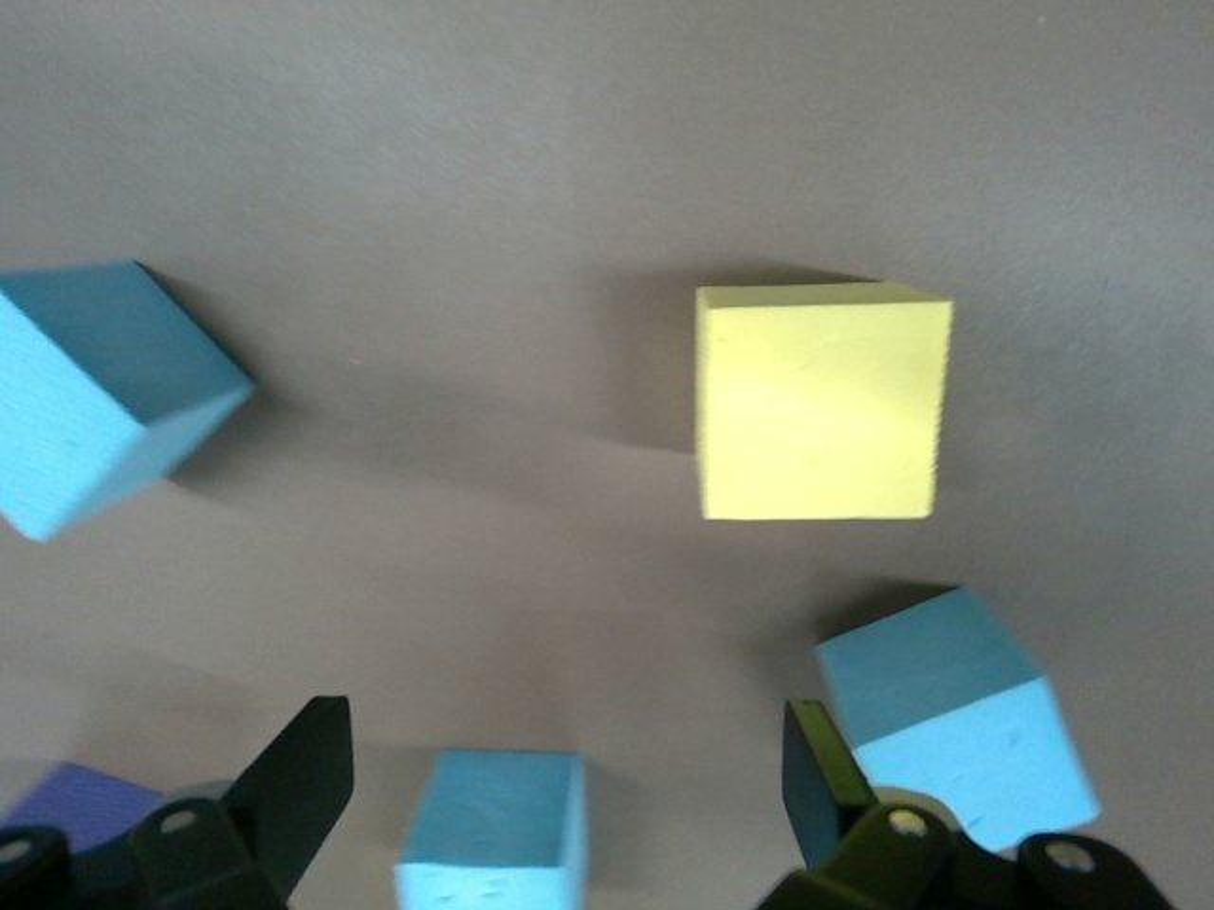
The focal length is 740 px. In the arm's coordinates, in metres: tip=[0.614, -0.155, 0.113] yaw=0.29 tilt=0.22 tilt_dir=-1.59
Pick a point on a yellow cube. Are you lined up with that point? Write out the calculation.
Yellow cube: at (820, 378)
Where the gripper would land: (607, 534)
Gap right in the image ≈ 0.062 m
Gap up in the image ≈ 0.071 m
Image right, in the arm's axes = (cos(yaw), sin(yaw)) = (cos(0.29), sin(0.29)) = (0.958, 0.286)
Image up, in the arm's axes = (-sin(yaw), cos(yaw)) = (-0.286, 0.958)
Move = gap right × image right + gap up × image up = 0.062 × (0.958, 0.286) + 0.071 × (-0.286, 0.958) = (0.039, 0.086) m
Goal = tip + move = (0.614, -0.155) + (0.039, 0.086) = (0.653, -0.069) m
Distance to move = √(0.039² + 0.086²) = 0.094 m
Lined up (within 0.02 m)? 0.094 ≥ 0.02, so no
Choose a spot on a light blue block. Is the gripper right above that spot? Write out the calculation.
Light blue block: at (496, 842)
Where the gripper would land: (607, 534)
Gap right in the image ≈ -0.040 m
Gap up in the image ≈ -0.105 m
Image right, in the arm's axes = (cos(yaw), sin(yaw)) = (cos(0.29), sin(0.29)) = (0.958, 0.286)
Image up, in the arm's axes = (-sin(yaw), cos(yaw)) = (-0.286, 0.958)
Move = gap right × image right + gap up × image up = -0.040 × (0.958, 0.286) + (-0.105) × (-0.286, 0.958) = (-0.008, -0.112) m
Goal = tip + move = (0.614, -0.155) + (-0.008, -0.112) = (0.606, -0.267) m
Distance to move = √((-0.008)² + (-0.112)²) = 0.112 m
Lined up (within 0.02 m)? 0.112 ≥ 0.02, so no
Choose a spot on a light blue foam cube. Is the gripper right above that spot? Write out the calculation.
Light blue foam cube: at (951, 719)
Where the gripper would land: (607, 534)
Gap right in the image ≈ 0.111 m
Gap up in the image ≈ -0.037 m
Image right, in the arm's axes = (cos(yaw), sin(yaw)) = (cos(0.29), sin(0.29)) = (0.958, 0.286)
Image up, in the arm's axes = (-sin(yaw), cos(yaw)) = (-0.286, 0.958)
Move = gap right × image right + gap up × image up = 0.111 × (0.958, 0.286) + (-0.037) × (-0.286, 0.958) = (0.117, -0.004) m
Goal = tip + move = (0.614, -0.155) + (0.117, -0.004) = (0.731, -0.159) m
Distance to move = √(0.117² + (-0.004)²) = 0.117 m
Lined up (within 0.02 m)? 0.117 ≥ 0.02, so no
